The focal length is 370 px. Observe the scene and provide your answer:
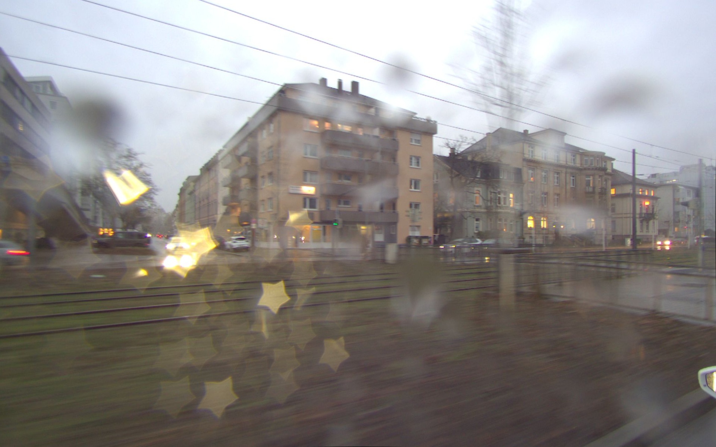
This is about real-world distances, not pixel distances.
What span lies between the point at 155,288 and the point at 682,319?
11732 millimetres

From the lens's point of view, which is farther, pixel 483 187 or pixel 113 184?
pixel 483 187

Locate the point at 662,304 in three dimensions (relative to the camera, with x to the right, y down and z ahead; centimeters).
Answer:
(539, 135, 655)

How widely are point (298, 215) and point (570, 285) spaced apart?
32885mm

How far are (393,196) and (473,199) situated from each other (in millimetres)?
14963

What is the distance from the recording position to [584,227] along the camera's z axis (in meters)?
62.5

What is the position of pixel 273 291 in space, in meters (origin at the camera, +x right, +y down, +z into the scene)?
(-2.32, 1.67, 9.75)

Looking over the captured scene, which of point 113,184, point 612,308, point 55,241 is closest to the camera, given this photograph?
point 612,308

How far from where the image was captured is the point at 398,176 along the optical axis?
4406cm

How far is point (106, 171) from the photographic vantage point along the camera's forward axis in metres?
30.6

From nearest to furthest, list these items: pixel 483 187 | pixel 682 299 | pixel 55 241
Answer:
pixel 682 299
pixel 55 241
pixel 483 187

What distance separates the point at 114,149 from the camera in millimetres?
30410

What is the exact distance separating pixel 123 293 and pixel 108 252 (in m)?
25.5

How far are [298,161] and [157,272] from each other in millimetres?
26502

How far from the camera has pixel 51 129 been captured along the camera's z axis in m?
64.1

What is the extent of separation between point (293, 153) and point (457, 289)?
31.5 m

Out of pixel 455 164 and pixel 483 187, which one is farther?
pixel 483 187

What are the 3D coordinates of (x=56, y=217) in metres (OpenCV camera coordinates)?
(-32.07, -0.88, 38.70)

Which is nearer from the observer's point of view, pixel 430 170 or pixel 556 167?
pixel 430 170

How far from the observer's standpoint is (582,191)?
66.9 metres

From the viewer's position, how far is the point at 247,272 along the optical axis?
14.0m

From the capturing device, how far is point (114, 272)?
13276 mm

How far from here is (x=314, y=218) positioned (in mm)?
39827
